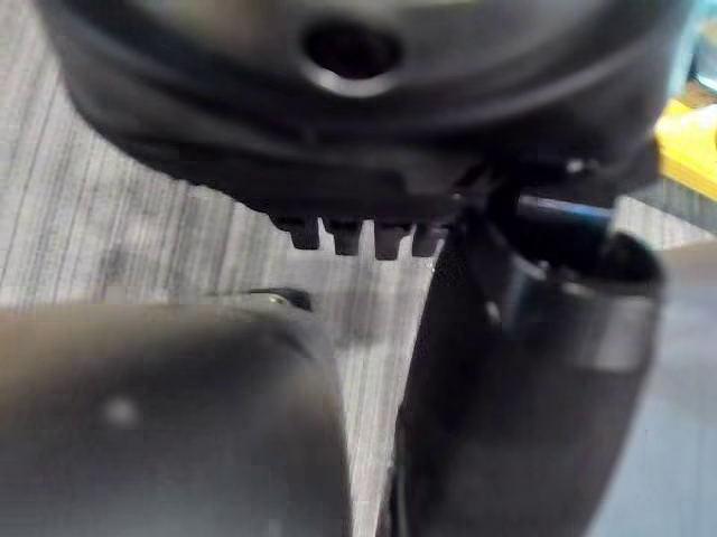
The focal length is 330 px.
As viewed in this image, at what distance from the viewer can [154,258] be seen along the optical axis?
20.06 inches

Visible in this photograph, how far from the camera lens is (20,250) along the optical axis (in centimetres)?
46.4

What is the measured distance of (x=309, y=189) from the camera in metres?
0.06

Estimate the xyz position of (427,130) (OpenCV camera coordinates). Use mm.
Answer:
(7, -22, 46)

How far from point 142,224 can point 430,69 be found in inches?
23.21

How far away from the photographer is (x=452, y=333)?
0.198 feet

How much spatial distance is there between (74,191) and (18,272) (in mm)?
137

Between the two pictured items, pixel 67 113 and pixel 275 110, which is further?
pixel 67 113

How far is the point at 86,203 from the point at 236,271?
0.23m

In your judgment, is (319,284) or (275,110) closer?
(275,110)

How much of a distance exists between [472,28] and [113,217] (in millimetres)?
611

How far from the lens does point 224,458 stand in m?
0.04

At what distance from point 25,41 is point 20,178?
202mm

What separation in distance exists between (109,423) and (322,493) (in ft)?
0.13

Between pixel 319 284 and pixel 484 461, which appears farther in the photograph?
pixel 319 284

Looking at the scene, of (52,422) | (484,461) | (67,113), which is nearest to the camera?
(52,422)

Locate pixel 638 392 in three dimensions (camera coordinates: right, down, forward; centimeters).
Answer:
(3.7, 1.5, 4.7)

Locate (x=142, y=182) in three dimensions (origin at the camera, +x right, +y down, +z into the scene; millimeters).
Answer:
(-348, -156, 505)

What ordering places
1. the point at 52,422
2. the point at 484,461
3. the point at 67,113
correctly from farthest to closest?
the point at 67,113
the point at 484,461
the point at 52,422

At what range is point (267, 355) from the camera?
6.6 cm

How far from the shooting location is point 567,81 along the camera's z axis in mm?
39

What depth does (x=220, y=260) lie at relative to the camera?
1.744ft

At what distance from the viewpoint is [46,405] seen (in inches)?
1.33
